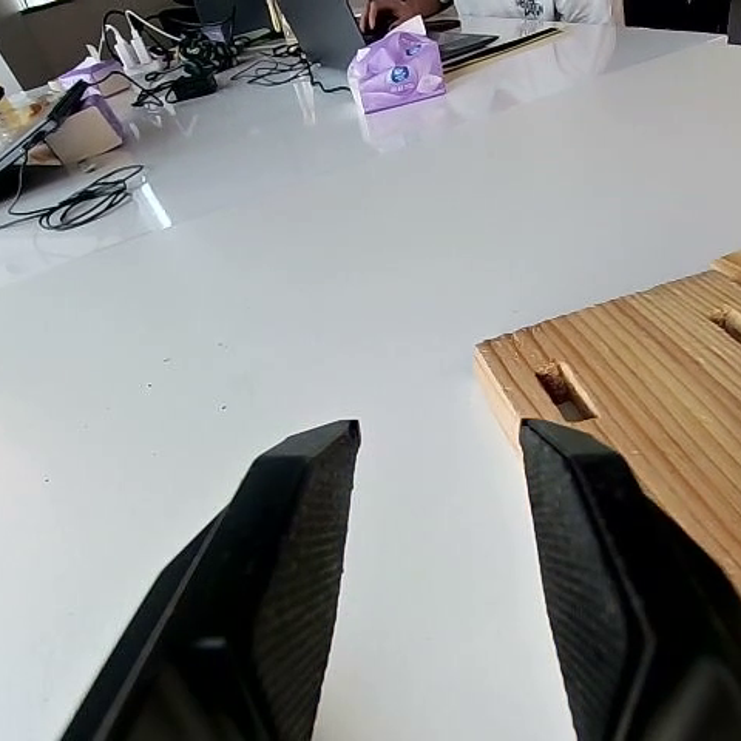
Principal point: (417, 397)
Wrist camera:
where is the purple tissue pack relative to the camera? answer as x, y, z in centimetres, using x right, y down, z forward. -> -3.8, -42.6, 61.0
